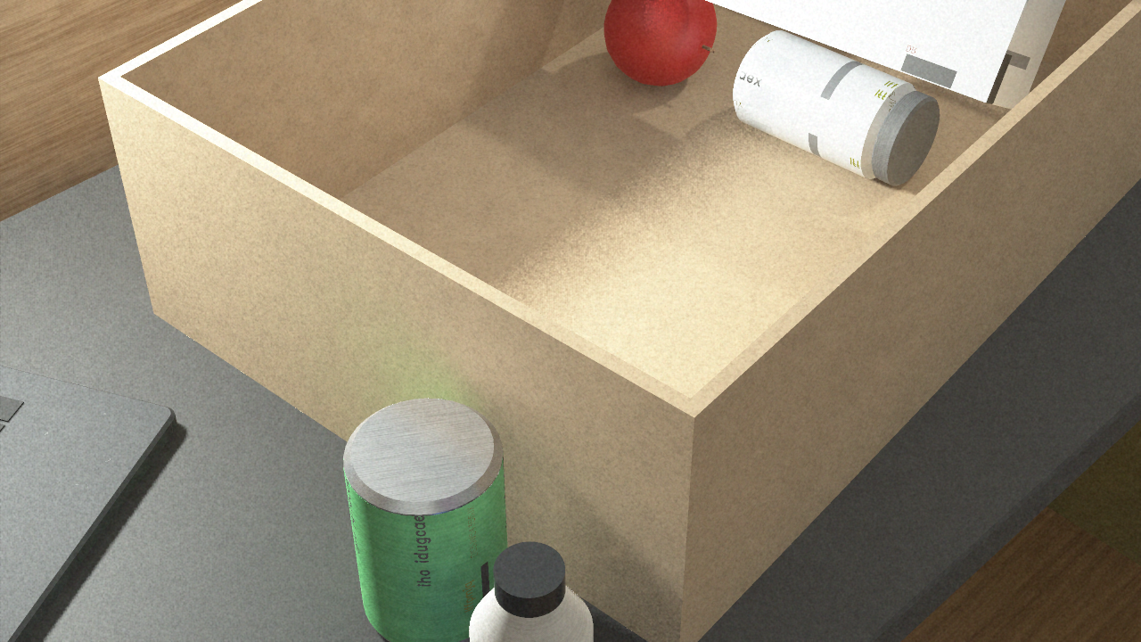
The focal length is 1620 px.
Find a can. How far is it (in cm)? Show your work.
Position in the image: (425, 516)
Edges: (352, 524), (505, 517)
Span in pixels = √((505 − 352)² + (524 − 517)²) = 153 px
Physical span ≈ 7.1 cm
Depth = focal length × physical span ÷ span in pixels = 1620 × 7.1 ÷ 153 = 75.2 cm
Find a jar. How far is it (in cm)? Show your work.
Position in the image: (835, 108)
Edges: (739, 66), (930, 148)
Span in pixels = √((930 − 739)² + (148 − 66)²) = 208 px
Physical span ≈ 13.6 cm
Depth = focal length × physical span ÷ span in pixels = 1620 × 13.6 ÷ 208 = 105.9 cm
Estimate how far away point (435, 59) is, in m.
1.079
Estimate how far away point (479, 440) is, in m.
0.755
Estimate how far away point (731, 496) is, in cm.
75.3
